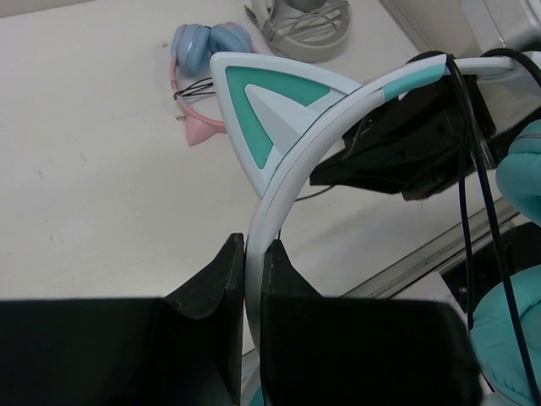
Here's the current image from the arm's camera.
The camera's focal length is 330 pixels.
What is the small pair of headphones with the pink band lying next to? A coiled grey cable
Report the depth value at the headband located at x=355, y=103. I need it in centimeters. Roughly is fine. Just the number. 11
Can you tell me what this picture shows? Your black gripper fingers are holding a white and teal headband with a pointed ear, while smaller headphones and a coiled cable lie on a pale surface beyond.
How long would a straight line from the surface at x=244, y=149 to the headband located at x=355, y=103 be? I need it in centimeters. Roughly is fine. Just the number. 4
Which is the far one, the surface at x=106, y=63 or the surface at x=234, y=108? surface at x=106, y=63
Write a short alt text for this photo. A gripper holds the curved band of cat-ear headphones above a pale surface.
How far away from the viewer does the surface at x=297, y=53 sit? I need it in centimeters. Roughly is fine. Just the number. 65
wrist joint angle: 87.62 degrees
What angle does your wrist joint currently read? 87.62 degrees
